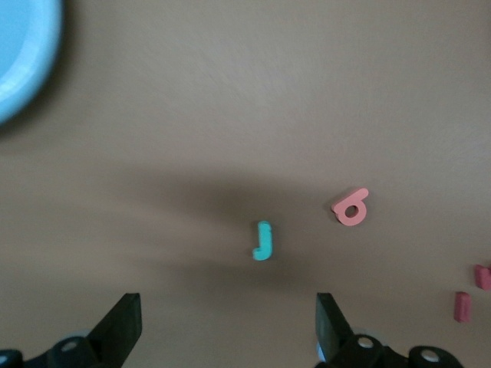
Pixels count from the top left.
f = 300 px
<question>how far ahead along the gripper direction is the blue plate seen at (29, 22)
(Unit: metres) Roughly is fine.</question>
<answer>0.06 metres</answer>
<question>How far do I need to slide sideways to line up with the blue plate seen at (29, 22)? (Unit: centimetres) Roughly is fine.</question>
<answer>left by 14 centimetres</answer>
